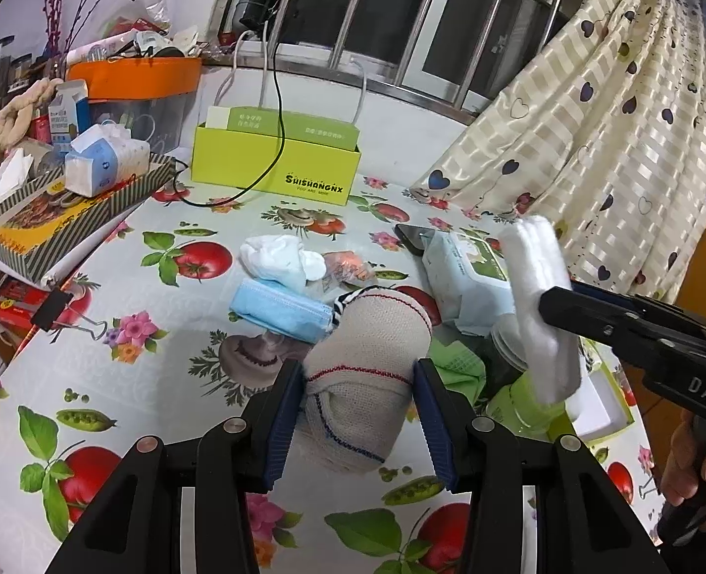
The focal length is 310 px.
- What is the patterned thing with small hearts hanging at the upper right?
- It is a curtain.
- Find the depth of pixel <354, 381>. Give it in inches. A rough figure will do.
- 4 in
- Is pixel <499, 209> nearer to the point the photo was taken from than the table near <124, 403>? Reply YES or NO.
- NO
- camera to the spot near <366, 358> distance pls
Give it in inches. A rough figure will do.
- 4 in
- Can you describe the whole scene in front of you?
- A cluttered table with a fruit-and-flower patterned cover stands by a barred window, with a heart-patterned curtain to the right. Your gripper's jaws are at a rolled-up knitted fabric item, and boxes, tissue packs and other household items lie around it. Another black gripper on the right is holding something white and soft.
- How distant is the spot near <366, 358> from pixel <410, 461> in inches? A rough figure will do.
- 5 in
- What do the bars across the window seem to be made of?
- The window bars seem to be made of metal.
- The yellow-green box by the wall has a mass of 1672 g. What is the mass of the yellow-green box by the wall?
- The yellow-green box by the wall has a mass of 1672 g.
